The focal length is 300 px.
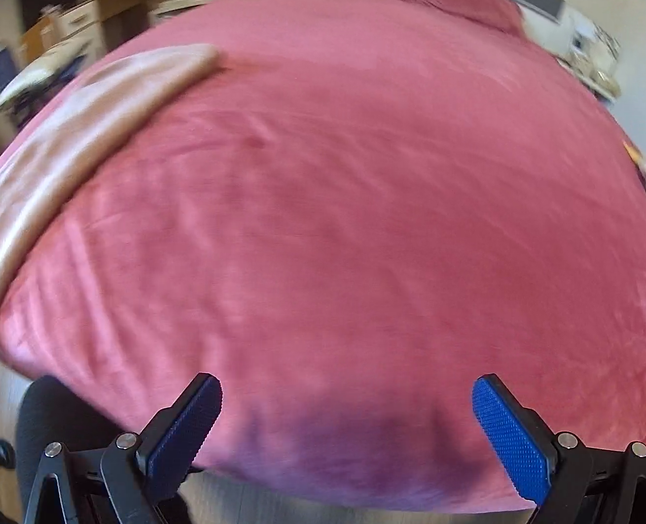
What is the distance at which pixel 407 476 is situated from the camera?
135 millimetres

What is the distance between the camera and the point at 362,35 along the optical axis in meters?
0.50

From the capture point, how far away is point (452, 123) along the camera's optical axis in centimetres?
32.1

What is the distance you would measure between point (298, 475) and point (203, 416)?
0.08m

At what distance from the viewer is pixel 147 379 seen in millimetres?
156

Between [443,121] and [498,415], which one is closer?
[498,415]

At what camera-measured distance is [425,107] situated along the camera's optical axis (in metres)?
0.34

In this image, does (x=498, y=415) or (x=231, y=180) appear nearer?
(x=498, y=415)

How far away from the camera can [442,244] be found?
0.731 feet

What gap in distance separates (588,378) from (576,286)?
0.09 m

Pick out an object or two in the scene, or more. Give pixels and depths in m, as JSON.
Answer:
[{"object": "pink bedcover", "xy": [346, 224], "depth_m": 0.228}]

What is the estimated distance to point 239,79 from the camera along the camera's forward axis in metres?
0.35

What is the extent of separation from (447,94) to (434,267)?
12.20 inches

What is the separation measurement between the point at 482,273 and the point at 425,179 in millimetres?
103

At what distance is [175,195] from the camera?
0.24 metres

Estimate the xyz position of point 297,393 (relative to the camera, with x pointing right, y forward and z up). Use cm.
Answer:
(-1.5, 16.1, -7.4)

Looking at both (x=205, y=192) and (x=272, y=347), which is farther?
(x=205, y=192)

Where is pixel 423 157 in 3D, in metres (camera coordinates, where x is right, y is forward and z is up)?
(0.098, 0.277, 0.105)
